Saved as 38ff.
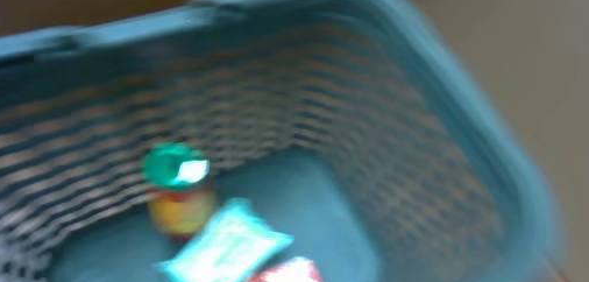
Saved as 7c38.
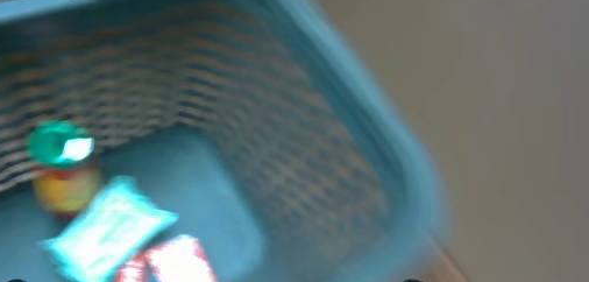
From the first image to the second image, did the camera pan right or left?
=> right
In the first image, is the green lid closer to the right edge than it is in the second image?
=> yes
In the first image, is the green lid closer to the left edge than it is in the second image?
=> no
